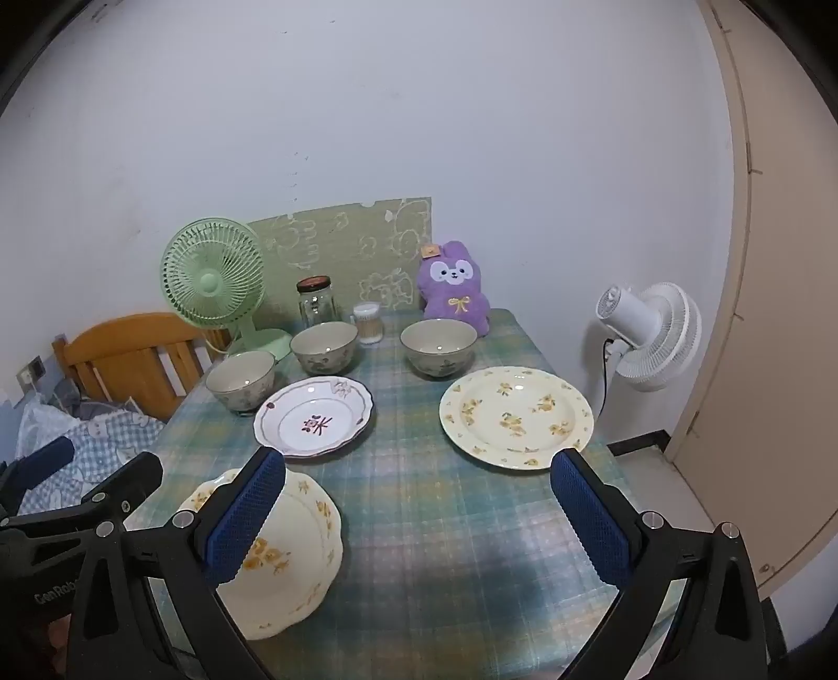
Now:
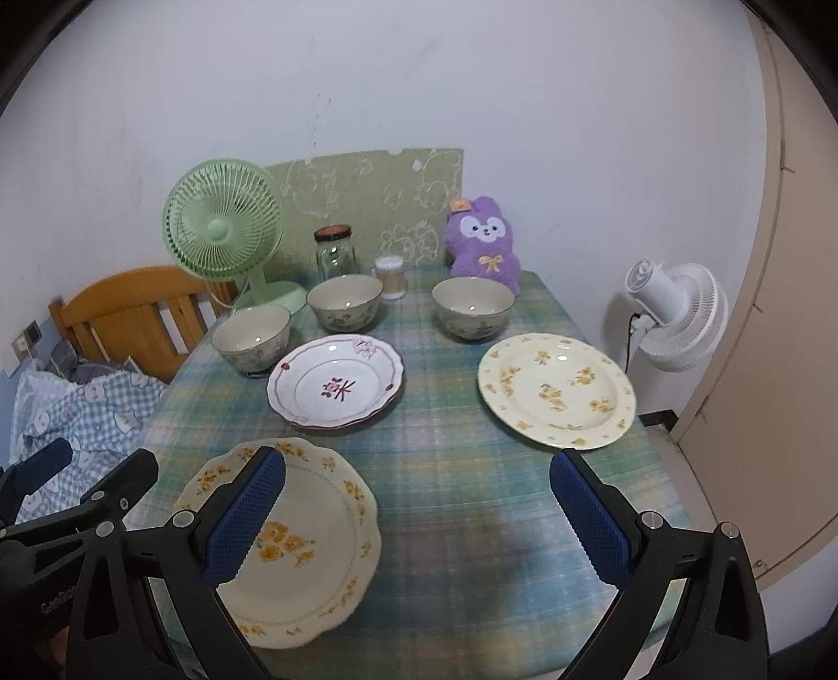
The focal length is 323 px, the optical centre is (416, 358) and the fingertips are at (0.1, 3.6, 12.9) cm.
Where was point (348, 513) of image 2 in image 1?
[318, 529]
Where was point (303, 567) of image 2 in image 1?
[279, 574]
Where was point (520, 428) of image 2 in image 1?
[475, 453]
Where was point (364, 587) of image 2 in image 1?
[326, 589]
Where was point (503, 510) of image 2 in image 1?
[459, 527]
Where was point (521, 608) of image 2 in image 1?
[475, 615]
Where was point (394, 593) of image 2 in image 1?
[357, 599]
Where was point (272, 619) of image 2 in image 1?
[249, 617]
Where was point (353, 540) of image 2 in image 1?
[321, 551]
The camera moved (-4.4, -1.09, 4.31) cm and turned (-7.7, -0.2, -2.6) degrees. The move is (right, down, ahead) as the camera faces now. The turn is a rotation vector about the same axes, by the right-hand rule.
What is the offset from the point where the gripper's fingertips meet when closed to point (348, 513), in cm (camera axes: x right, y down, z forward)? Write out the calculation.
Match in image 1: (318, 529)
Lens distortion: too large to triangulate
Estimated depth ~ 26.2 cm
Right of the camera ~ -6.2 cm
Down from the camera ~ 13.9 cm
Offset = (right, down, depth) - fingertips = (-6.2, 13.9, 26.2) - (0.1, 3.6, 12.9) = (-6.3, 10.3, 13.3) cm
Between the fingers? no
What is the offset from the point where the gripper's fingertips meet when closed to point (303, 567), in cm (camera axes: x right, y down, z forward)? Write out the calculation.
Match in image 1: (279, 574)
Lens distortion: too large to triangulate
Estimated depth ~ 22.6 cm
Right of the camera ~ -9.9 cm
Down from the camera ~ 18.2 cm
Offset = (right, down, depth) - fingertips = (-9.9, 18.2, 22.6) - (0.1, 3.6, 12.9) = (-10.0, 14.6, 9.7) cm
Between the fingers? no
